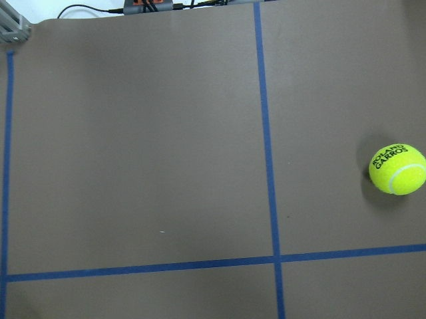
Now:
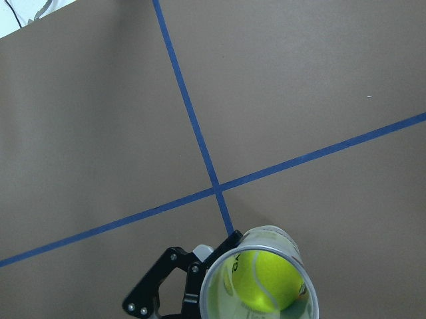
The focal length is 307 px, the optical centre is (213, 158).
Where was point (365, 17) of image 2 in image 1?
[186, 155]
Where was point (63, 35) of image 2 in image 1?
out of view
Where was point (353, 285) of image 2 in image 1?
out of view
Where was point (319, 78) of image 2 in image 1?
[129, 199]
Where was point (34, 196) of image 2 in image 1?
out of view
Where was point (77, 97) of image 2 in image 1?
out of view
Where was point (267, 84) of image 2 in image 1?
[83, 190]
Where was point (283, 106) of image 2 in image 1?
[90, 216]
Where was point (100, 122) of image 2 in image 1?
out of view
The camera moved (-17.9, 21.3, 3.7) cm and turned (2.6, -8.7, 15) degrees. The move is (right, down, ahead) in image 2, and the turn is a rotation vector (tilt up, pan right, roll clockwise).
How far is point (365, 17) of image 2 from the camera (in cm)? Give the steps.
In image 1: (186, 155)
Lens distortion: small
Corrected for the turn = (186, 155) rotated by (-2.6, 8.7, -15) degrees = (234, 170)
Disparity in y = 170 - 17 = 153 px
Pixels from centre = 170 - 158 = 12 px
Depth = (focal length * move down - pixels from centre * move ahead) / disparity = (307 * 21.3 - 12 * 3.7) / 153 = (6539.1 - 44.4) / 153 = 6494.7 / 153 = 42.4 cm
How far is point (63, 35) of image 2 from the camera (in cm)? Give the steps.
In image 1: out of view, so can't triangulate
Depth: about 53.8 cm
